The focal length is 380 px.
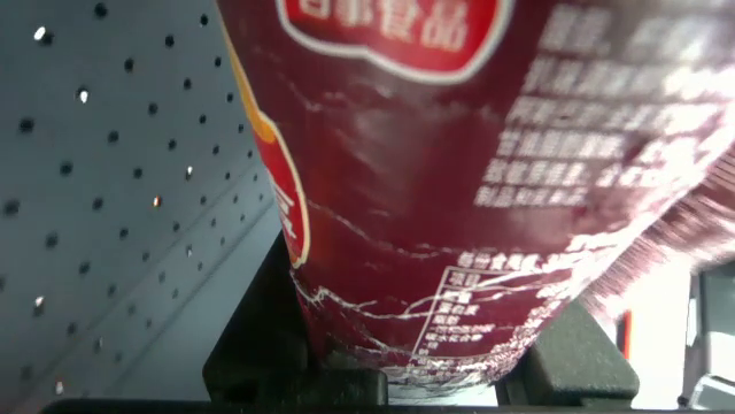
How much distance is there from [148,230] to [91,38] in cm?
10.3

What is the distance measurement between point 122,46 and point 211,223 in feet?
0.428

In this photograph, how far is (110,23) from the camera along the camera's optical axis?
0.153 m

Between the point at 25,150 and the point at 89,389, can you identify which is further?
the point at 89,389

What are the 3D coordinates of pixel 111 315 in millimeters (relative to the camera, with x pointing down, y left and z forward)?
(59, 144, 212)

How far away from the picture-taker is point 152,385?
265mm

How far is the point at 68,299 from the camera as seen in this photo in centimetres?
18.3

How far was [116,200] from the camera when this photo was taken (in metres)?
0.186

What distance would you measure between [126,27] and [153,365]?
21.5 centimetres

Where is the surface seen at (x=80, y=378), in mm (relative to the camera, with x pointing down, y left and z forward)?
(94, 159, 209)

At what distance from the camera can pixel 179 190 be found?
0.222 m

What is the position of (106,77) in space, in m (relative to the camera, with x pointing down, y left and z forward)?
(-0.056, 0.110, 0.159)

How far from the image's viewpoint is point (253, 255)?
32.5 cm

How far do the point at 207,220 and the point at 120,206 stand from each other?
0.068 m

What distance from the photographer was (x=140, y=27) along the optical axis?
164 millimetres

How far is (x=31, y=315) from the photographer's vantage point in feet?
0.558

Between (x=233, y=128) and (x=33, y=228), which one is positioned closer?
(x=33, y=228)

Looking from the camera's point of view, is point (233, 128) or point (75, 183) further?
point (233, 128)

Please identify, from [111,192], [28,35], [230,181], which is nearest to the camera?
[28,35]

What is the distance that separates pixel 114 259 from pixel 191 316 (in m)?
0.096

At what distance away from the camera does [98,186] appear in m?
0.175

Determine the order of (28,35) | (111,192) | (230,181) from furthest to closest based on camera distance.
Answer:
(230,181) → (111,192) → (28,35)

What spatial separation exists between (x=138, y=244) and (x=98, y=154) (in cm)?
6.1
